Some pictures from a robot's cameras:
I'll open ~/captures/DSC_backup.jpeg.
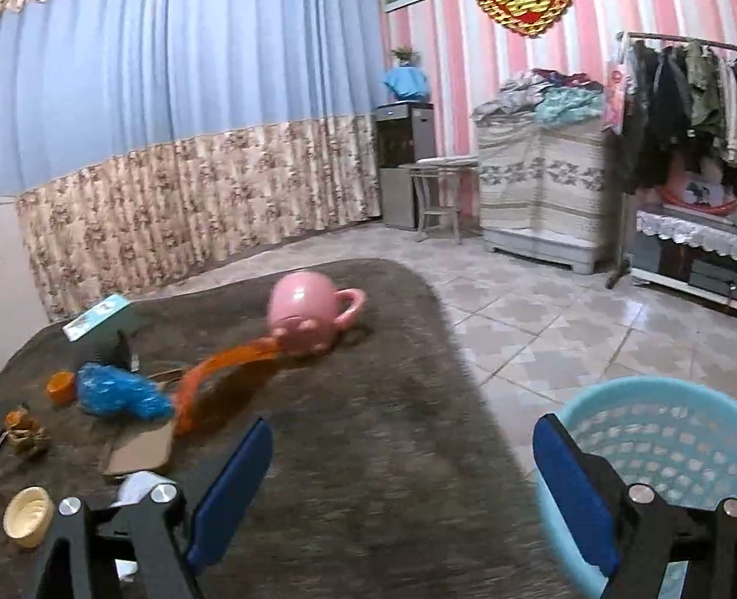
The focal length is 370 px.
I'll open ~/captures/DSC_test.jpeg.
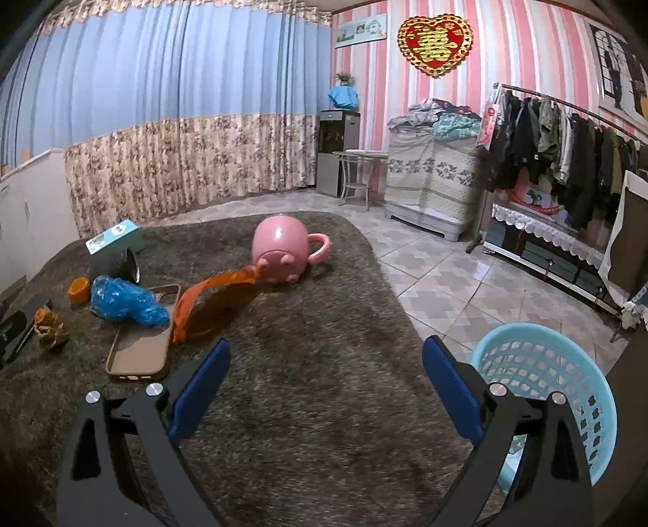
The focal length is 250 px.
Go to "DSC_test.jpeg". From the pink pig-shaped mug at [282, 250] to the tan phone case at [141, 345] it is 0.20 m.
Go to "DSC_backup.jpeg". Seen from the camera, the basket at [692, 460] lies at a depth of 0.23 m.
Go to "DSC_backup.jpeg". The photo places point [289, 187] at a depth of 2.69 m.
